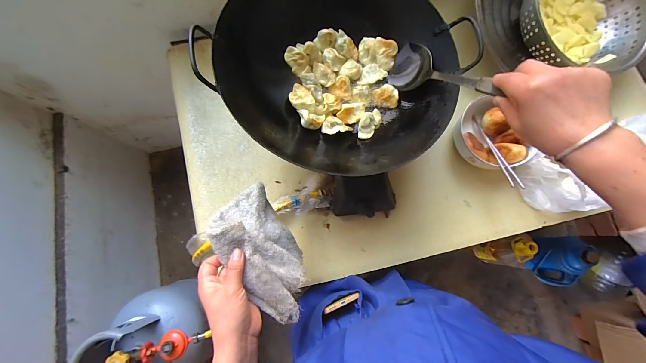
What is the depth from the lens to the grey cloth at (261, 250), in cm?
45.5
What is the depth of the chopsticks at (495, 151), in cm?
62.5
